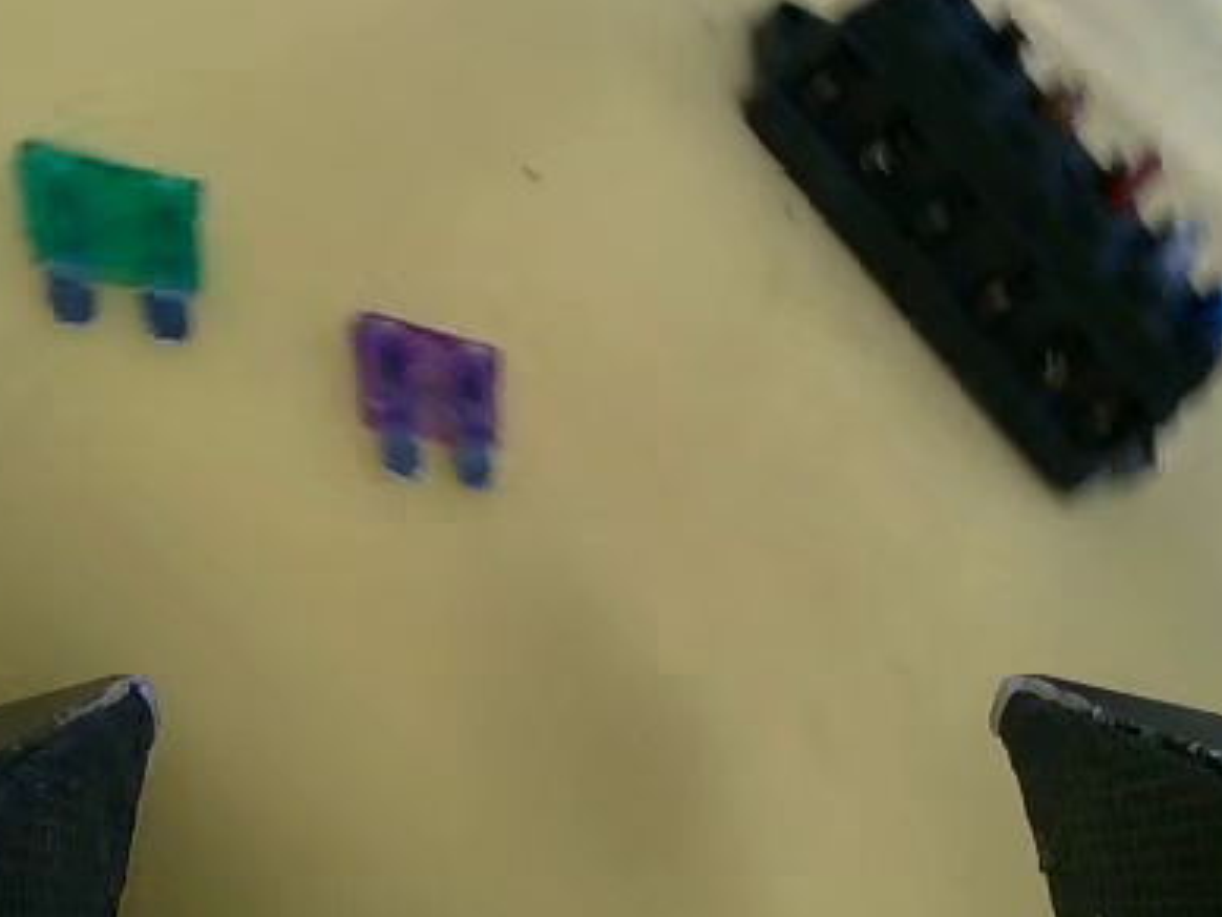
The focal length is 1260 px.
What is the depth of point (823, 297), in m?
0.219
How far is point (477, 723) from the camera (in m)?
0.132
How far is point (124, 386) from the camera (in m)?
0.129
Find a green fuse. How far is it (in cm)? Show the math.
Position in the image: (114, 222)
Edge pixels: (23, 226), (200, 257)
Apparent size = sqrt((200 - 23)^2 + (257 - 226)^2) = 180 px
Real size ≈ 1.8 cm
Depth = focal length * real size / apparent size = 1260 * 1.8 / 180 = 12.6 cm
